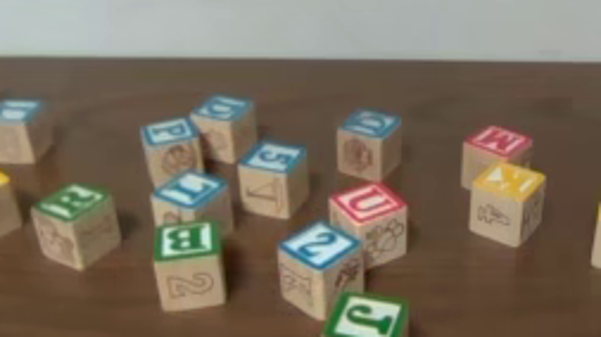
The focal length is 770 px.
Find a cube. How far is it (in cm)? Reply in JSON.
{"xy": [321, 271], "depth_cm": 34.6}
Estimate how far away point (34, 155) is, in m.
0.487
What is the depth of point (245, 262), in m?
0.401
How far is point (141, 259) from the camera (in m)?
0.404
